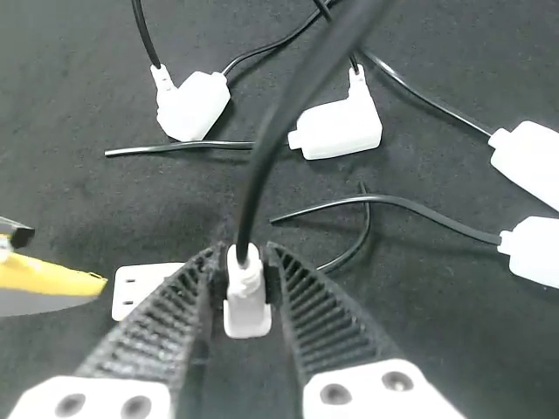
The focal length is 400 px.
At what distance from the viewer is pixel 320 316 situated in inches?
3.80

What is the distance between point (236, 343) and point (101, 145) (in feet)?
0.577

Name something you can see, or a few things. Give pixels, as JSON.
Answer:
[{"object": "white socket block", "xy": [143, 288]}]

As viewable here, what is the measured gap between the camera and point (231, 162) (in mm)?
263

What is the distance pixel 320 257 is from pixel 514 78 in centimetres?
17.2

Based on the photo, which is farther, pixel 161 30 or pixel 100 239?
pixel 161 30

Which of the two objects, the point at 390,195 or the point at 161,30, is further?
the point at 161,30

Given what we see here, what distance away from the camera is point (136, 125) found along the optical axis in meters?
0.293

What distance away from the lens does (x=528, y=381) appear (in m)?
0.181

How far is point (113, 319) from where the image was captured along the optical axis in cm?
22.7

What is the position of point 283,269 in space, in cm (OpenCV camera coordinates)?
(0.3, 2.0, 11.9)

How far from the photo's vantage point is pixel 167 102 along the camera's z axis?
0.256 meters

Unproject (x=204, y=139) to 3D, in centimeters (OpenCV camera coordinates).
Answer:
(-4.8, -4.5, 27.7)

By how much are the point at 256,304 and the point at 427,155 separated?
16.4cm

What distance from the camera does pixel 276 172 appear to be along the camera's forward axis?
25.4 cm

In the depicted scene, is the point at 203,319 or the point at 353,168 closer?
the point at 203,319

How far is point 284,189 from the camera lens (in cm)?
24.7

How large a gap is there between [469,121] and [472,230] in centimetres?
7.4
